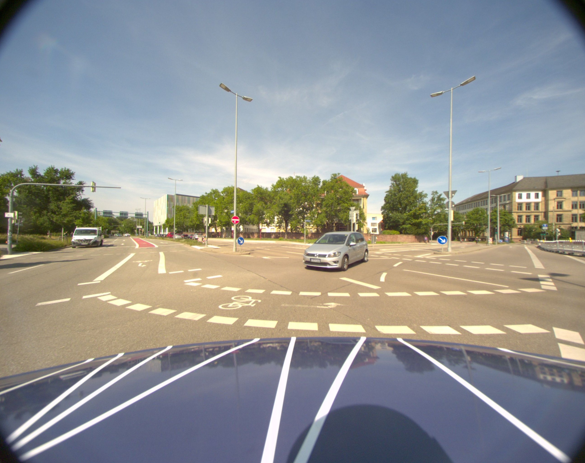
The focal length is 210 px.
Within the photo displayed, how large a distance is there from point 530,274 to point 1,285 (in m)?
18.7

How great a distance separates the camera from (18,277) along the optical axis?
8.33m

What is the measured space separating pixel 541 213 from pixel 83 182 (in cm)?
15012

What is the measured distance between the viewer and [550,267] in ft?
30.7

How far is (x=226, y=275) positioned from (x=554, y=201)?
114 metres

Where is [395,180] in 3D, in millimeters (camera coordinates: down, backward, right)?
(-16982, -68424, 34378)

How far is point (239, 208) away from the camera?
63.7 m

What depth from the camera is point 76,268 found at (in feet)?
33.8

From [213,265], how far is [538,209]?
113 metres

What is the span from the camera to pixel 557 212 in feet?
232

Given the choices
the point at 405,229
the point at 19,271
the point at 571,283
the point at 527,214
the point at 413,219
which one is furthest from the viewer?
the point at 527,214

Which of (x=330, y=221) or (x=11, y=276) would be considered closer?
(x=11, y=276)

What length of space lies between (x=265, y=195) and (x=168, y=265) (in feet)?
176

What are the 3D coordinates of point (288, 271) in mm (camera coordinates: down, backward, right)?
(1697, -8719, -169)

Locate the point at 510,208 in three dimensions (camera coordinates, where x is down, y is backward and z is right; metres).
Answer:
(-8.67, -76.54, 81.53)

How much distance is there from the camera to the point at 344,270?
879 centimetres

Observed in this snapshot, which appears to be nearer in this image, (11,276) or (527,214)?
(11,276)

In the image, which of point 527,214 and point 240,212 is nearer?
point 240,212

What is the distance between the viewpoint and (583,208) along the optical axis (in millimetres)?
60840

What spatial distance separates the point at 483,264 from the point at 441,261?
175cm

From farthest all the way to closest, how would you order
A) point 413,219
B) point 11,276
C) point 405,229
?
point 405,229
point 413,219
point 11,276

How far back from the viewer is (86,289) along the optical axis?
6.29 m

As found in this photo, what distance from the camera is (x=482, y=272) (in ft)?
27.0
